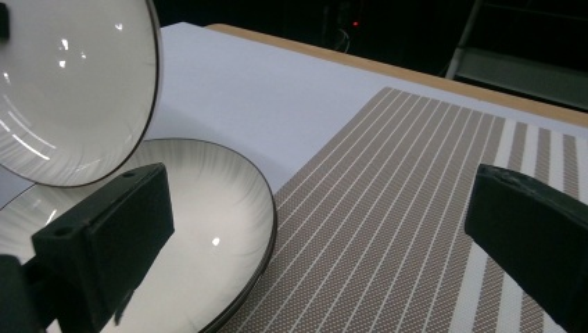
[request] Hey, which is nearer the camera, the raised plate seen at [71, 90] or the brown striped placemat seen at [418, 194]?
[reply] The raised plate sits closer.
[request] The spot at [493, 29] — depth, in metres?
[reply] Close to 1.376 metres.
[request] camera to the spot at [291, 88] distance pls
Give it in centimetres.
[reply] Its depth is about 41.5 centimetres.
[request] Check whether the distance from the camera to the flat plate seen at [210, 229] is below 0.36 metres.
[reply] Yes.
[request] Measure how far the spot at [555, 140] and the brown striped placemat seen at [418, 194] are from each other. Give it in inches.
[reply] 7.6 inches or so.
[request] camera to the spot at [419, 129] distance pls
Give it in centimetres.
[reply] That's 33.6 centimetres.
